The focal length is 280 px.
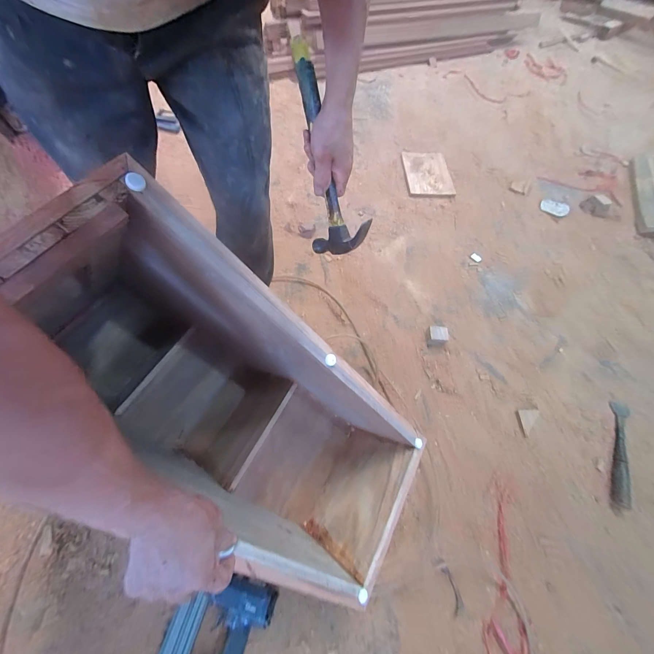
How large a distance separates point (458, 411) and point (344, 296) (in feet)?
1.680

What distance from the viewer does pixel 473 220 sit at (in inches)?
46.71

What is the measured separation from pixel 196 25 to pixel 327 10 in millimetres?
166

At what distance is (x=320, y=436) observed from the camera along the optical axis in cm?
71.5

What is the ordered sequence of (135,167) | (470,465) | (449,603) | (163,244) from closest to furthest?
1. (135,167)
2. (163,244)
3. (449,603)
4. (470,465)

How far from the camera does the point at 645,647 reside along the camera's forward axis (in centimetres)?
58.0

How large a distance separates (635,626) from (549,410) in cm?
45.2

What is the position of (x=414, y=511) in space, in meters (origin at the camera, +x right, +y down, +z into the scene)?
(0.219, 0.461, 0.704)

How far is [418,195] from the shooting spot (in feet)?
4.081

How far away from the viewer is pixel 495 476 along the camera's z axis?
0.734 metres

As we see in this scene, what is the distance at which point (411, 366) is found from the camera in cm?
87.7

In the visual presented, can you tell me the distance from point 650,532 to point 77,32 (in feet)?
4.714

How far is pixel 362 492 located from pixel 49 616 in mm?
705

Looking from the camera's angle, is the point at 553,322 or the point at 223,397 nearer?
the point at 223,397

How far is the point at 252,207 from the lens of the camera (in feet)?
1.753

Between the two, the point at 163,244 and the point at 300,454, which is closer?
the point at 163,244

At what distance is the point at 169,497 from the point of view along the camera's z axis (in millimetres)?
280

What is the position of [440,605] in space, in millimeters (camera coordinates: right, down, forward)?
(249, 613, 617)

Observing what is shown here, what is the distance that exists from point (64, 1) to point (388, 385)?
0.885 meters

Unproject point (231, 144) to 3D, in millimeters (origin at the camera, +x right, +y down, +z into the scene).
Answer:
(-155, -297, 456)

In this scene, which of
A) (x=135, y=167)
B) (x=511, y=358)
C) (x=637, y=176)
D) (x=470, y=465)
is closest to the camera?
(x=135, y=167)

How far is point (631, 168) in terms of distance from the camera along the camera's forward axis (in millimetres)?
1363

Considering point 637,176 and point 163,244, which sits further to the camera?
point 637,176
